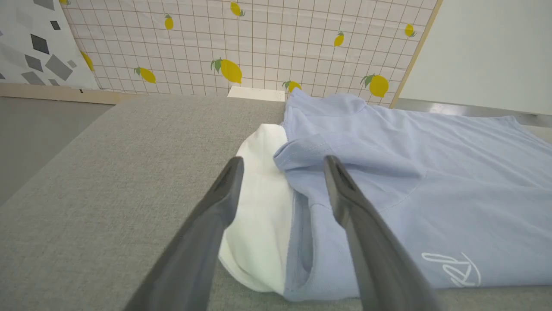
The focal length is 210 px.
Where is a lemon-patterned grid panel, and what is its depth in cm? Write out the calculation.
Location: (258, 43)
Edges: (86, 53), (414, 53)
Apparent span = 414 - 86 = 328 px
True span ≈ 124.5 cm
Distance from the camera = focal length × true span / apparent span = 210 × 124.5 / 328 = 79.7 cm
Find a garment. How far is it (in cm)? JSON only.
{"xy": [409, 186], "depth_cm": 22.2}
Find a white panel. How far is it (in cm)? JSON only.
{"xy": [263, 207], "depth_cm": 19.1}
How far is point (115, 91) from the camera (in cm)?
90.4
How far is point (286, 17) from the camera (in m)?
0.698
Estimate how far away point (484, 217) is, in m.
0.201
